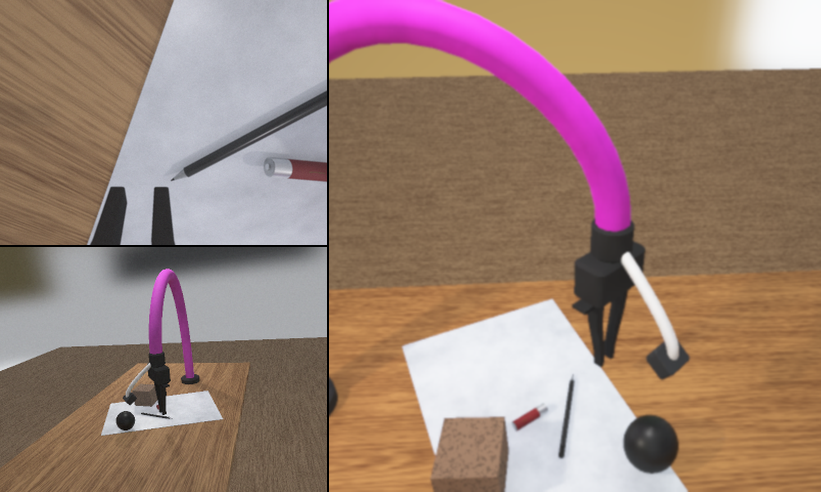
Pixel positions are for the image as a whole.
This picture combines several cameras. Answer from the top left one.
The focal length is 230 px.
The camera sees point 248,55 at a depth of 5 inches.
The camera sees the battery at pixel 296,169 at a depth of 6 inches.
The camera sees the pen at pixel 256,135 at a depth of 6 inches.
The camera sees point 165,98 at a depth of 5 inches.
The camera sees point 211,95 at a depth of 5 inches.
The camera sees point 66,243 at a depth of 9 inches.
